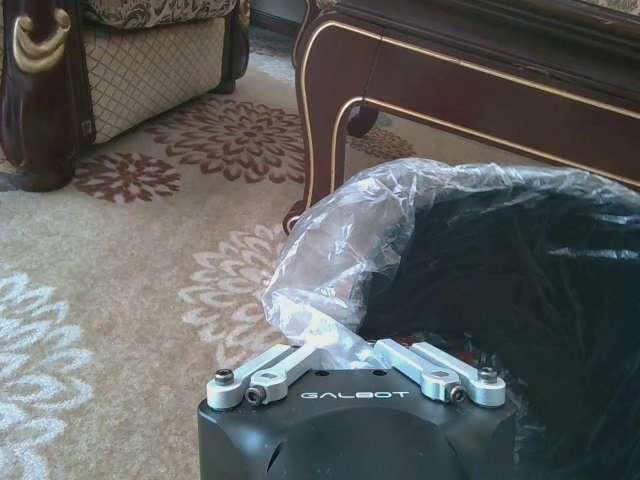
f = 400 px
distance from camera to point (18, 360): 19.2 inches
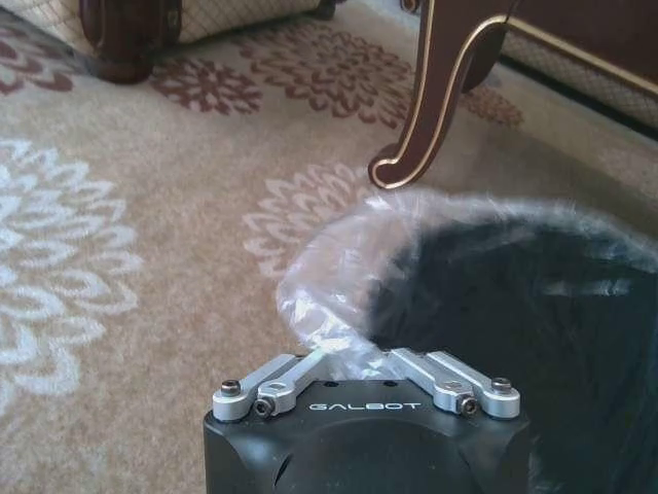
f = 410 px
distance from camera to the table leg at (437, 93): 23.8 inches
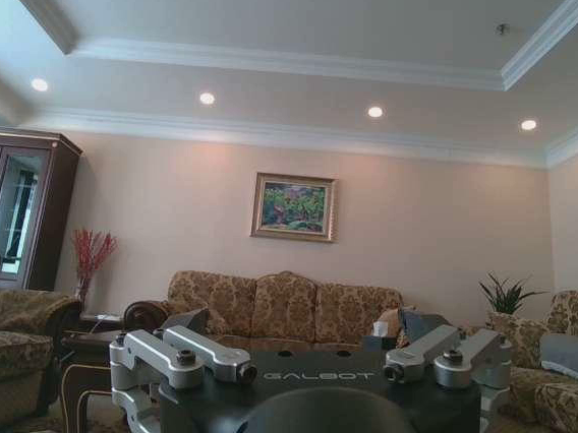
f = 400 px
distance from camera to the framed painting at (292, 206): 153.2 inches
